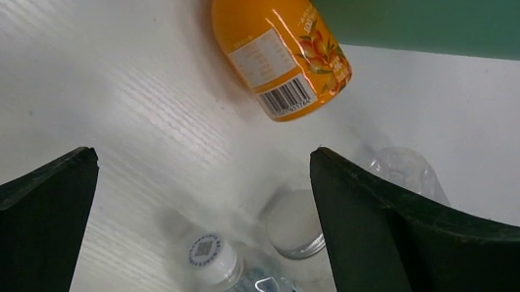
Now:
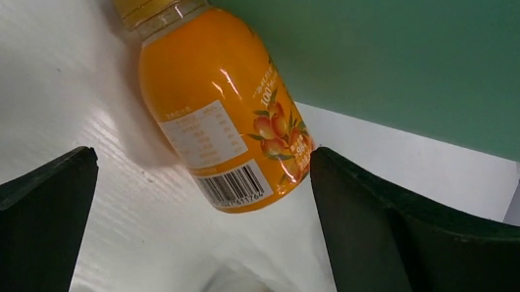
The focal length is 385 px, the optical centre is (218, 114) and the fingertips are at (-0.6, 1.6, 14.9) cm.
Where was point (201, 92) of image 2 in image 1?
[257, 25]
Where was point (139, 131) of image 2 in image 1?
[212, 68]
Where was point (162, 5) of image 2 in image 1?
out of view
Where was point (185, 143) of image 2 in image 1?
[249, 66]
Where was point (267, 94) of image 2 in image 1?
[308, 24]
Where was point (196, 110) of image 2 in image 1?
[256, 37]
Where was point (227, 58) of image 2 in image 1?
out of view
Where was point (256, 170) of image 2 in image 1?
[303, 81]
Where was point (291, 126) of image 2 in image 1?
[329, 49]
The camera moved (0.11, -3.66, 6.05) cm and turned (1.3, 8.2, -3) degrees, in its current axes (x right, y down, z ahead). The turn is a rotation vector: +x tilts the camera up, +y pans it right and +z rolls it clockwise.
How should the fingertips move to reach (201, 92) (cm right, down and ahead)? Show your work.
In image 1: (257, 25)
Lens distortion: small
Corrected for the turn = (257, 25) rotated by (-1.3, -8.2, 3) degrees = (206, 35)
Parallax in y = 35 − 92 = -57 px
Pixels from centre = 35 − 114 = -79 px
Depth = (focal length × move down − pixels from centre × move ahead) ÷ parallax = (385 × (-3.66) − (-79) × 6.05) ÷ (-57) = (-1409.1 − (-477.95)) ÷ (-57) = -931.15 ÷ (-57) = 16.3 cm
Right of the camera = (x − centre x) × depth ÷ focal length = (201 − 218) × 16.3 ÷ 385 = -0.7 cm
Down from the camera = (y − centre y) × depth ÷ focal length = (92 − 114) × 16.3 ÷ 385 = -0.9 cm
Offset = (right, down, depth) − fingertips = (-0.7, -0.9, 16.3) − (-0.6, 1.6, 14.9) = (-0.1, -2.5, 1.4) cm
Between the fingers? no
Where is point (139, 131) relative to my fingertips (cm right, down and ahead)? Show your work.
In image 1: (212, 68)
Lens distortion: small
Corrected for the turn = (212, 68) rotated by (-1.3, -8.2, 3) degrees = (159, 75)
Parallax in y = 75 − 131 = -56 px
Pixels from centre = 75 − 114 = -39 px
Depth = (focal length × move down − pixels from centre × move ahead) ÷ parallax = (385 × (-3.66) − (-39) × 6.05) ÷ (-56) = (-1409.1 − (-235.95)) ÷ (-56) = -1173.15 ÷ (-56) = 20.9 cm
Right of the camera = (x − centre x) × depth ÷ focal length = (139 − 218) × 20.9 ÷ 385 = -4.3 cm
Down from the camera = (y − centre y) × depth ÷ focal length = (131 − 114) × 20.9 ÷ 385 = 0.9 cm
Offset = (right, down, depth) − fingertips = (-4.3, 0.9, 20.9) − (-0.6, 1.6, 14.9) = (-3.7, -0.7, 6.0) cm
Between the fingers? no
